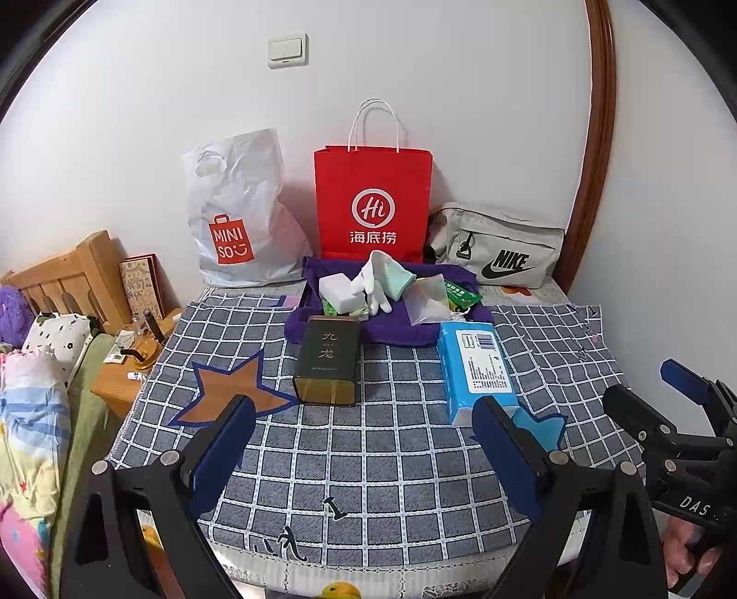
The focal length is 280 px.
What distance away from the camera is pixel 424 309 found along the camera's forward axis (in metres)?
0.496

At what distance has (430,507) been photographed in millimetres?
271

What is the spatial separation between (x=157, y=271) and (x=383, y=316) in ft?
2.486

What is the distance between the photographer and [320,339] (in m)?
0.390

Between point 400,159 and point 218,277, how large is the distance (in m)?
0.456

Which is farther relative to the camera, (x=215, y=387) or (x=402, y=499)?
(x=215, y=387)

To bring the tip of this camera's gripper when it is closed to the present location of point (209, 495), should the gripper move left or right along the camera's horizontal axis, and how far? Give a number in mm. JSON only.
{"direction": "left", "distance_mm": 47}

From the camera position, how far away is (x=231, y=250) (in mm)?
494

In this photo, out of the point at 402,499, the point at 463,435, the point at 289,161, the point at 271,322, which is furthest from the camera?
the point at 289,161

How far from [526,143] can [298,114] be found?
0.556 meters

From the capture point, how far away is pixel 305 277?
0.561m

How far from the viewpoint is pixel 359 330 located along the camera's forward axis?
412 mm

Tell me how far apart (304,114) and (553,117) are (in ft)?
2.057

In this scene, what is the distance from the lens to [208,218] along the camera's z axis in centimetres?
45.6

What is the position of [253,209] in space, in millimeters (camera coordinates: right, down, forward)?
(-196, -196, 450)

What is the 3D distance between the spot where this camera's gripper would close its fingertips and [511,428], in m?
0.070

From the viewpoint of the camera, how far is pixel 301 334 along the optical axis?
0.453m

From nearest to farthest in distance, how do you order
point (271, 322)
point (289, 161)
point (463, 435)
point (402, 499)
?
point (402, 499)
point (463, 435)
point (271, 322)
point (289, 161)

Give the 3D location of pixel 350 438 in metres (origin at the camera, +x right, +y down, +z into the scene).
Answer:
(-0.017, 0.151, 0.340)

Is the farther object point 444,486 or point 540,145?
point 540,145

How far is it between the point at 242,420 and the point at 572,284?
3.136 feet

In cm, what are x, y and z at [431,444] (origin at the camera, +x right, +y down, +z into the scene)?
(8.6, 15.9, 33.1)

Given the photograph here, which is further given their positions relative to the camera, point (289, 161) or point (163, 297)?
point (163, 297)

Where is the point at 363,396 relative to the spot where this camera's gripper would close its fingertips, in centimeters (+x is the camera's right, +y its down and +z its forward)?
(0.0, 7.2, 26.1)

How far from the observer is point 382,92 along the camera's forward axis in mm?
470

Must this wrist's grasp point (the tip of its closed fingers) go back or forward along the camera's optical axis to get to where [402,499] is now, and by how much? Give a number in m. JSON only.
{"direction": "forward", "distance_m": 0.149}

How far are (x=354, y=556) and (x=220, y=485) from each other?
0.814 ft
